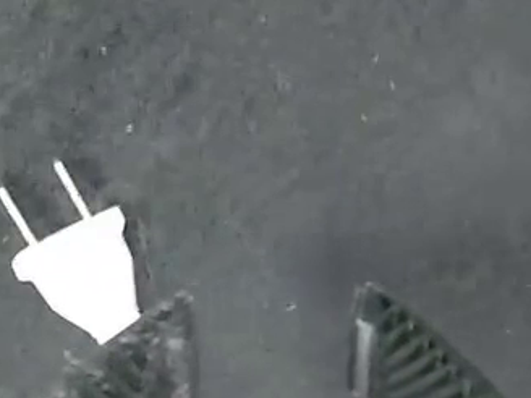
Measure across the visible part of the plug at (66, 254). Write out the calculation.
Actual size ≈ 2.5 cm
Endpoints: (12, 265), (124, 243)
Size in pixels = √((124 − 12)² + (265 − 243)²) = 114 px
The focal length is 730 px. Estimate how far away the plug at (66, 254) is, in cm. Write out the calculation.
Depth = focal length × actual size / size in pixels = 730 × 2.5 / 114 = 16.0 cm
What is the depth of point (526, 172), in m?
0.176
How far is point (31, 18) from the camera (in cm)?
14.8
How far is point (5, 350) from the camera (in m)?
0.165
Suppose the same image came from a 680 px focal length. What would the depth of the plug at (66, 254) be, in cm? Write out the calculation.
Depth = focal length × actual size / size in pixels = 680 × 2.5 / 114 = 14.9 cm
